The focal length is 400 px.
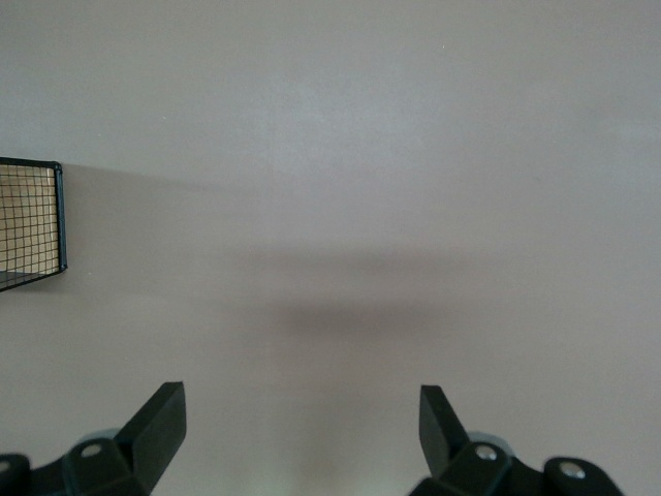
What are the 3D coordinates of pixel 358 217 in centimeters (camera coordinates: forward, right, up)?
(56.4, 3.6, 4.5)

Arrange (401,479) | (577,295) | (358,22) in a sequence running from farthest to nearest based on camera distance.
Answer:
1. (401,479)
2. (577,295)
3. (358,22)

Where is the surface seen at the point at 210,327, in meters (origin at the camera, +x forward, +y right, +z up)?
(0.593, -0.183, -0.115)

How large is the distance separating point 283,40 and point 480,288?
439mm

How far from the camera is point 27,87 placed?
0.54 meters

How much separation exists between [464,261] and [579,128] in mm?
238

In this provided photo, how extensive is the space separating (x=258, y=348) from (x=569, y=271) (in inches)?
18.42

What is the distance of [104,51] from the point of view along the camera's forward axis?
1.749ft

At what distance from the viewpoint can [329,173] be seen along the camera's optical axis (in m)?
0.56

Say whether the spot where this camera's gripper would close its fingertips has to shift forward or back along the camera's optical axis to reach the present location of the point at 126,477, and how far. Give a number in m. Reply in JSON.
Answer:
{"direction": "back", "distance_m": 0.066}

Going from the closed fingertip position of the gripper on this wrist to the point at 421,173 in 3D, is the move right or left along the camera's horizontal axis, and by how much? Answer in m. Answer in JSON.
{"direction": "right", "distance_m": 0.134}

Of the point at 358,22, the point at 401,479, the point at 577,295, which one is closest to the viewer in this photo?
the point at 358,22

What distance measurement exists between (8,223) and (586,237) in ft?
2.56

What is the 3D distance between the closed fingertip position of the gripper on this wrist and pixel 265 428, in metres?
0.51

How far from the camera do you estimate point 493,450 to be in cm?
10.4

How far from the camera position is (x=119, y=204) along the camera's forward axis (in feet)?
1.86

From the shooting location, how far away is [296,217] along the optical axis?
22.26 inches

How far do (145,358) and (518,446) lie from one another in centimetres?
59.2

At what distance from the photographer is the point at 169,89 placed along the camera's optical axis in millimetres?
540

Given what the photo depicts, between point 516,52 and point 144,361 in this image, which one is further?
point 144,361

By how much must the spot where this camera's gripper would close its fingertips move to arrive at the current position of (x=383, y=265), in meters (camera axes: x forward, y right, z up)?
(0.411, 0.083, 0.038)

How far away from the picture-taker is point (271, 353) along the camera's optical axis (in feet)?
1.96

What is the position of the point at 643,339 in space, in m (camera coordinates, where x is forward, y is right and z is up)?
(0.587, 0.461, -0.133)

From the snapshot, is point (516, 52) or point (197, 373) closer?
point (516, 52)

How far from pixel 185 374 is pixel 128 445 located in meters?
0.54

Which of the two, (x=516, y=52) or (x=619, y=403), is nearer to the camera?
(x=516, y=52)

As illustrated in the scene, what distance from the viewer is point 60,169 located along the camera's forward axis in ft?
1.82
